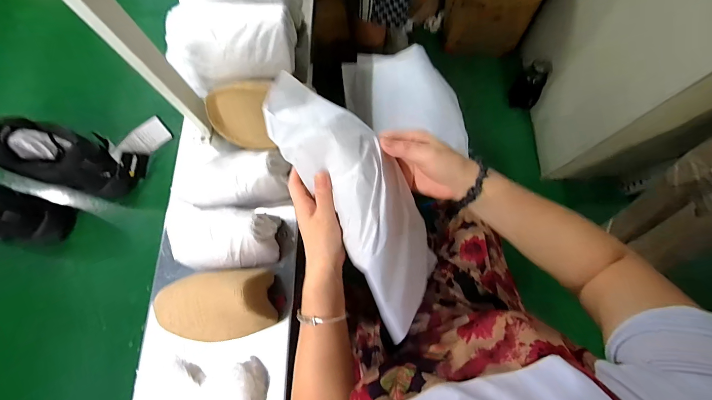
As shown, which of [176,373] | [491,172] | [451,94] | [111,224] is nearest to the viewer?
[491,172]

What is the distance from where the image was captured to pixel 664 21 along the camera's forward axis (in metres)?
0.791

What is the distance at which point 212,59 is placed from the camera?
514 mm

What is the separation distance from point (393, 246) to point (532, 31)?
1336 millimetres

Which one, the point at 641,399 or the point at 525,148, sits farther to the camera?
the point at 525,148

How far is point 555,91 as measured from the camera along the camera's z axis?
1221mm

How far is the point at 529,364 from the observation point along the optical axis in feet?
0.916

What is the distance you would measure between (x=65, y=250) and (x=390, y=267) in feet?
1.984

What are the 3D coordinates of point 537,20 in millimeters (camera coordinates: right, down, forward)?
(718, -710, 1249)

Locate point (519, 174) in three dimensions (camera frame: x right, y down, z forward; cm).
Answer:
(68.5, -10.7, 132.4)

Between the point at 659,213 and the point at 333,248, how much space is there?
43.36 inches

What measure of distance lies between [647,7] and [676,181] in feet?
1.545

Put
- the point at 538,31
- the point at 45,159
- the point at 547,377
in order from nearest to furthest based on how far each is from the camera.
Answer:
1. the point at 547,377
2. the point at 45,159
3. the point at 538,31

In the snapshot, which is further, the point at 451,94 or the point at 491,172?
the point at 451,94

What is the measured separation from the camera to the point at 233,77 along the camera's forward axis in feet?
1.771

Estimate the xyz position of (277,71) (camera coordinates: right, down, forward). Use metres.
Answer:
(-0.136, -0.222, 0.543)

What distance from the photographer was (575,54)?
1.088 metres

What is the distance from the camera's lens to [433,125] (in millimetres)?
855

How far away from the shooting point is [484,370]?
30.3 cm

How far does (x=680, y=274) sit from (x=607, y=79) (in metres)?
0.876

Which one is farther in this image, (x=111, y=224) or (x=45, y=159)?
(x=111, y=224)

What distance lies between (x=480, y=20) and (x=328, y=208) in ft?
3.967

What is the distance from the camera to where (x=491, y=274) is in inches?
26.11
